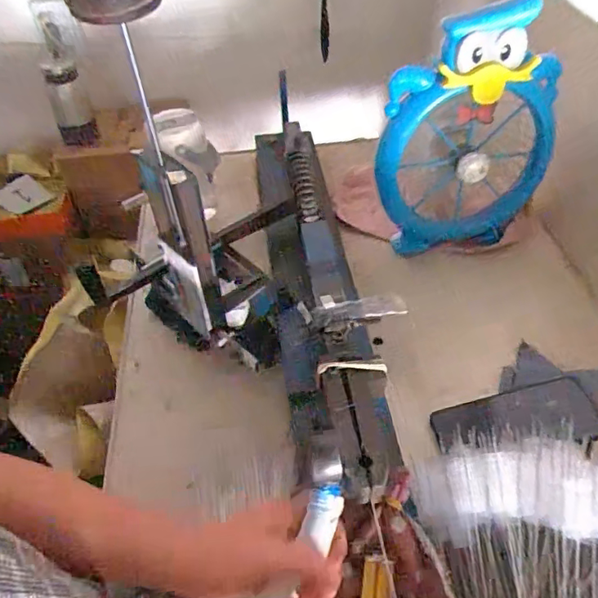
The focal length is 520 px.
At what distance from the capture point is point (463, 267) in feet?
2.446

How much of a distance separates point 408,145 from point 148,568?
0.533m

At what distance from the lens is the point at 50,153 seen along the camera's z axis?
124.8cm

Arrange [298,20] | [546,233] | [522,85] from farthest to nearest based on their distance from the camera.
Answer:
[298,20], [546,233], [522,85]

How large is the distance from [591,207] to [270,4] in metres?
0.870

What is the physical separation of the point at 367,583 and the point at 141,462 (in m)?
0.282

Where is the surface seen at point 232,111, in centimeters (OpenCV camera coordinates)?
(-19.7, -55.5, 156.9)

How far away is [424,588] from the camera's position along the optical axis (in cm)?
38.5

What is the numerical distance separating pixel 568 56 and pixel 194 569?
687 mm

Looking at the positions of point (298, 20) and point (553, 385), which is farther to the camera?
point (298, 20)

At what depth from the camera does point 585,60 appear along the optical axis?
0.634 meters

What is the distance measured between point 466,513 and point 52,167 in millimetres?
1224

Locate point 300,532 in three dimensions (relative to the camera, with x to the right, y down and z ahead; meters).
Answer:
(0.001, 0.162, 0.353)

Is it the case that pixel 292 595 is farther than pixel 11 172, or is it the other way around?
pixel 11 172

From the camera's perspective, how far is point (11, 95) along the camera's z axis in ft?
3.858

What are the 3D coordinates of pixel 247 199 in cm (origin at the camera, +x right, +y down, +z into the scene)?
(-9.8, -18.7, 99.2)

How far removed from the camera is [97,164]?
1.233 metres

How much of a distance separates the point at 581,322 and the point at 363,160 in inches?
17.61

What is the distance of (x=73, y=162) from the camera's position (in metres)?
1.250

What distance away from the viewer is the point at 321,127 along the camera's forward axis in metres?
1.519

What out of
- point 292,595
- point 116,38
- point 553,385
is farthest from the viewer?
point 116,38

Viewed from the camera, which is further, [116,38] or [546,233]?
[116,38]

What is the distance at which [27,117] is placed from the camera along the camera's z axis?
121.2 centimetres
